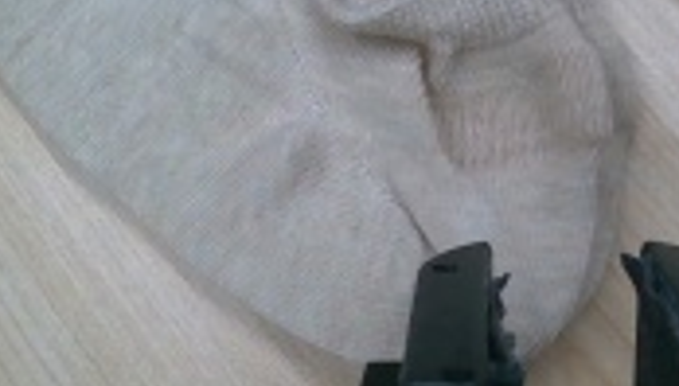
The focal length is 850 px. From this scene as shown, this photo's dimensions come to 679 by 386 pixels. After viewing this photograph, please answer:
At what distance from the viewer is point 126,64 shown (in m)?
0.17

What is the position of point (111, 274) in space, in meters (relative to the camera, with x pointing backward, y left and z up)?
(-0.161, 0.040, -0.015)

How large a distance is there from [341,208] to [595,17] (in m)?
0.06

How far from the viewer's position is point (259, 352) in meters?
0.15

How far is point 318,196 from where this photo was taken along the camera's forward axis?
154 millimetres

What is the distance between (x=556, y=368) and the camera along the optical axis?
135 millimetres

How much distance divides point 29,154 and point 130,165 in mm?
21

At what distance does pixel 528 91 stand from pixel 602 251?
3.2 cm

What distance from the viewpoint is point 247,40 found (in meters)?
0.17

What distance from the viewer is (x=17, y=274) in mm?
166

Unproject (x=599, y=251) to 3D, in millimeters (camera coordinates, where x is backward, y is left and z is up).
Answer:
(-138, -44, -10)

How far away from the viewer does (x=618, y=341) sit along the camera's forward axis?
0.437ft

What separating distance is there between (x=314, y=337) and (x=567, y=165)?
5.3 centimetres

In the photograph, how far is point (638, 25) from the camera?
0.485 ft

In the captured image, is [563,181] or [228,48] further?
[228,48]

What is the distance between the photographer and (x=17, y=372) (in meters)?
0.16

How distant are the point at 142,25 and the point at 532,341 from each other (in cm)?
9.6

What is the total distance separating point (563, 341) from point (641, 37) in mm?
56

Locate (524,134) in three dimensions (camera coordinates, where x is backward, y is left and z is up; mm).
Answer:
(-148, -33, 10)
